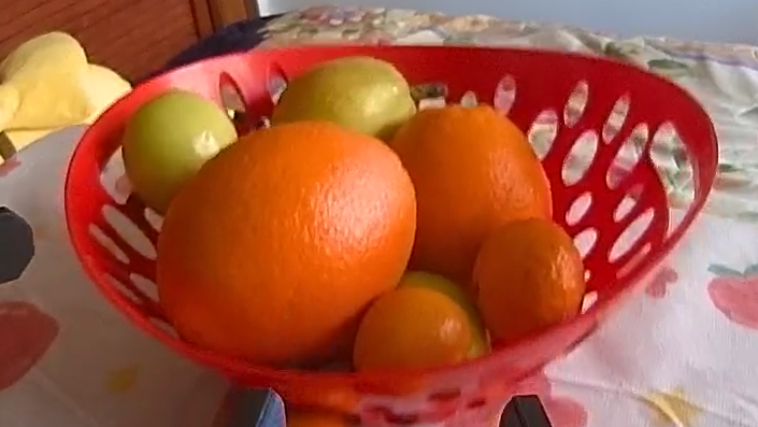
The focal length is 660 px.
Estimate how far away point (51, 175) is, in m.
0.45
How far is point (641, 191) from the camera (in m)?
0.26
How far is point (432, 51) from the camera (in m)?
0.34
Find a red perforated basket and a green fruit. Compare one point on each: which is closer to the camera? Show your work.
Red perforated basket: pixel (609, 126), depth ≈ 28.6 cm
Green fruit: pixel (172, 131), depth ≈ 24.7 cm
Comparison: 24.7 < 28.6
Answer: green fruit
